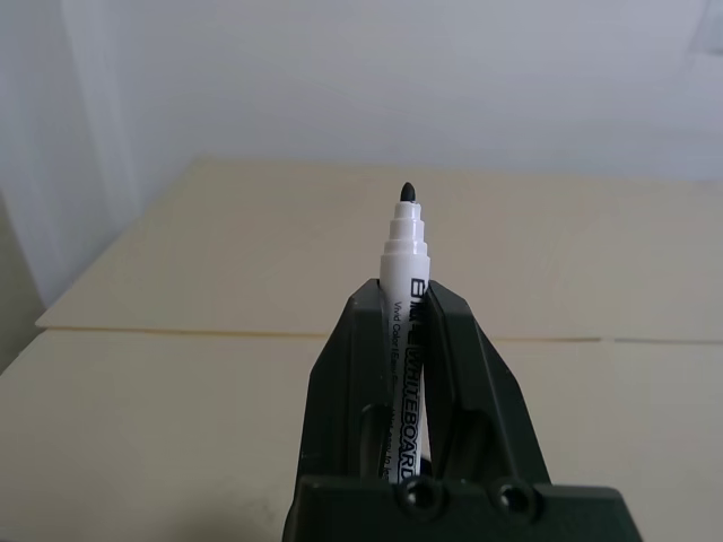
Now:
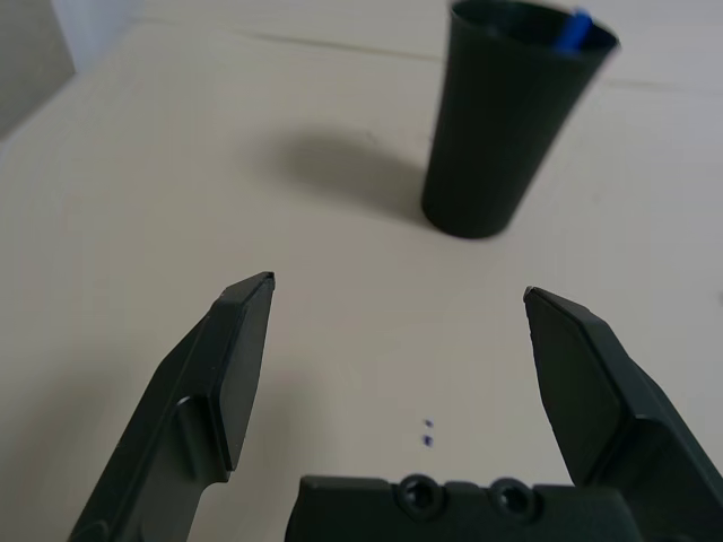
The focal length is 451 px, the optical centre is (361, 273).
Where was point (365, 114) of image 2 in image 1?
[284, 444]
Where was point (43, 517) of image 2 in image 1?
out of view
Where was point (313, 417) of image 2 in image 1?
out of view
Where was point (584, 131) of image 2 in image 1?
hidden
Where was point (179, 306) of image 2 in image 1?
out of view
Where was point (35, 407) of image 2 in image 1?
out of view
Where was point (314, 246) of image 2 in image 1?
out of view
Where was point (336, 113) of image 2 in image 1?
[251, 445]
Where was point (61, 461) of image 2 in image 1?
out of view
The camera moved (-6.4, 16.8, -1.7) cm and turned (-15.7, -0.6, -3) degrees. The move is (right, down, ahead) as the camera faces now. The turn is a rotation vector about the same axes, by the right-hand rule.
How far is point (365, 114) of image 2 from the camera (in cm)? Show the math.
In image 1: (284, 444)
Lens distortion: small
With the camera's turn undone = (284, 444) rotated by (15.7, 0.6, 3) degrees = (288, 309)
Parallax in y = 309 - 114 = 195 px
Pixels from centre = 309 - 273 = 36 px
Depth = (focal length · move down - pixels from centre · move ahead) / parallax = (451 · 16.8 - 36 · (-1.7)) / 195 = (7576.8 - (-61.2)) / 195 = 7638 / 195 = 39.2 cm
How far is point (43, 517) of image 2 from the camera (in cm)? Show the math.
In image 1: out of view, so can't triangulate
Estimated depth ≈ 17.3 cm
